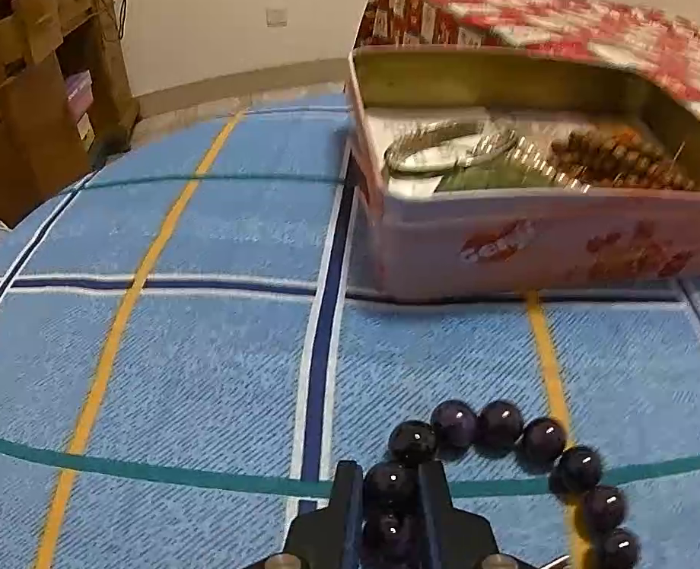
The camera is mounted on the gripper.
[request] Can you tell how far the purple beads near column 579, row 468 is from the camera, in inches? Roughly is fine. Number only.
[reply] 5
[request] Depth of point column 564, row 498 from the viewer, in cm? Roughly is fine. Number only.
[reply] 12
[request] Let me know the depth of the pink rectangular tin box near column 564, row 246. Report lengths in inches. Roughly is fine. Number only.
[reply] 6
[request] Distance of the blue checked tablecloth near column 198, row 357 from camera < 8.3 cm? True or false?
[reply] false
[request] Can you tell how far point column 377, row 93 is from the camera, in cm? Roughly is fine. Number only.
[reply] 26
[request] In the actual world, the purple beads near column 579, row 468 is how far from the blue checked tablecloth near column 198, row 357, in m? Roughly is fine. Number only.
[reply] 0.13
